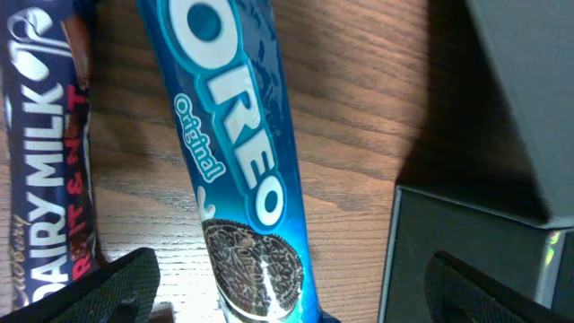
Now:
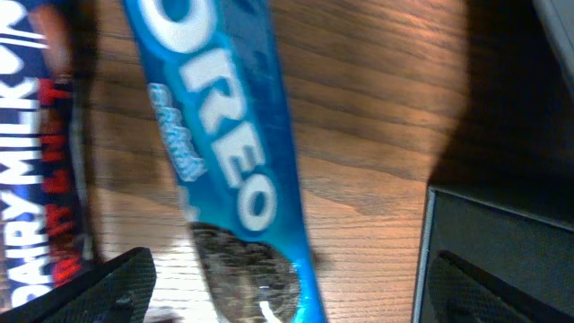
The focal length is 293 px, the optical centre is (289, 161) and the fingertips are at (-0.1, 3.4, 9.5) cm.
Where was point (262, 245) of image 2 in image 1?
[274, 237]
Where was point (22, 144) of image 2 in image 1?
[47, 148]
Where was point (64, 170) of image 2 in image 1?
[80, 172]
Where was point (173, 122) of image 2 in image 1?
[199, 129]
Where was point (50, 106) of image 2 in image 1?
[72, 111]
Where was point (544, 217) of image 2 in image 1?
[490, 209]
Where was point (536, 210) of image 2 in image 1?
[484, 204]
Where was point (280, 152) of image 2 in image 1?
[286, 156]
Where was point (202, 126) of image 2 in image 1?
[227, 134]
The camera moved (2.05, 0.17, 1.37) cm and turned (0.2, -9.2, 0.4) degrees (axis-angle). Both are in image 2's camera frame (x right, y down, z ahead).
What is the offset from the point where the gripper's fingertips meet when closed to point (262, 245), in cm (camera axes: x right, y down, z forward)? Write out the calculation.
Same point in image 1: (274, 237)
Lens distortion: small
Without the rotation = (274, 237) rotated by (-0.2, 9.2, -0.4) degrees = (322, 238)
Disparity in x = 322 − 262 = 60 px
Pixels from centre = 322 − 289 = 33 px
Depth = (focal length × move right − pixels from centre × move ahead) / disparity = (293 × 2.05 − 33 × 1.37) / 60 = (600.65 − 45.21) / 60 = 555.44 / 60 = 9.3 cm
Right of the camera = (x − centre x) × depth / focal length = (262 − 289) × 9.3 / 293 = -0.9 cm
Down from the camera = (y − centre y) × depth / focal length = (245 − 161) × 9.3 / 293 = 2.7 cm
Offset = (right, down, depth) − fingertips = (-0.9, 2.7, 9.3) − (-0.1, 3.4, 9.5) = (-0.8, -0.7, -0.2) cm
Between the fingers? yes
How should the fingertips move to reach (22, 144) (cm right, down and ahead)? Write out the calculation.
Same point in image 1: (47, 148)
Lens distortion: small
Without the rotation = (47, 148) rotated by (-0.2, 9.2, -0.4) degrees = (117, 152)
Disparity in x = 117 − 22 = 95 px
Pixels from centre = 117 − 289 = -172 px
Depth = (focal length × move right − pixels from centre × move ahead) / disparity = (293 × 2.05 − (-172) × 1.37) / 95 = (600.65 − (-235.64)) / 95 = 836.29 / 95 = 8.8 cm
Right of the camera = (x − centre x) × depth / focal length = (22 − 289) × 8.8 / 293 = -8.0 cm
Down from the camera = (y − centre y) × depth / focal length = (144 − 161) × 8.8 / 293 = -0.5 cm
Offset = (right, down, depth) − fingertips = (-8.0, -0.5, 8.8) − (-0.1, 3.4, 9.5) = (-7.9, -3.9, -0.7) cm
Between the fingers? no
